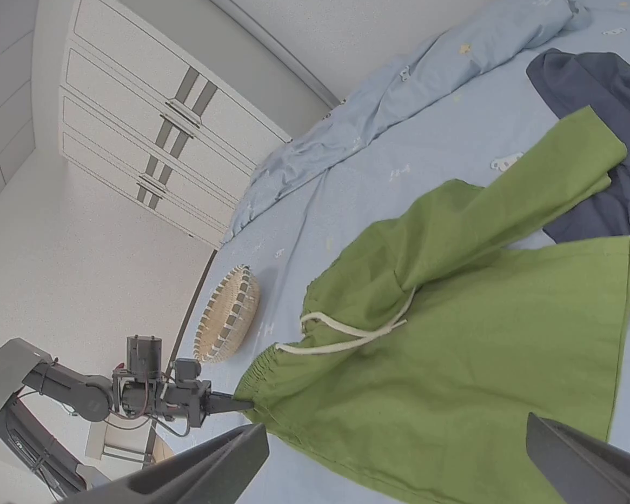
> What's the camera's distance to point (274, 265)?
Point (274, 265) sits about 770 millimeters away.
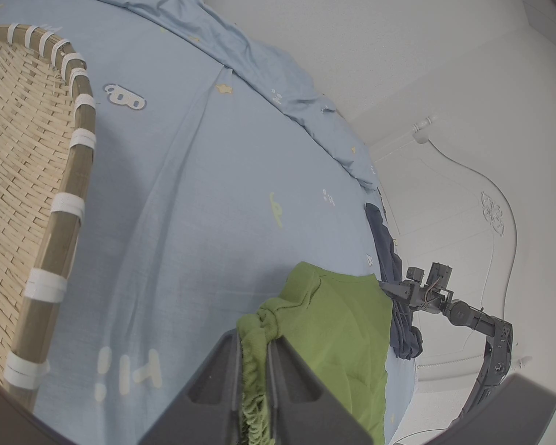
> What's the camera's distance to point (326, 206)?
Point (326, 206) sits about 392 millimeters away.
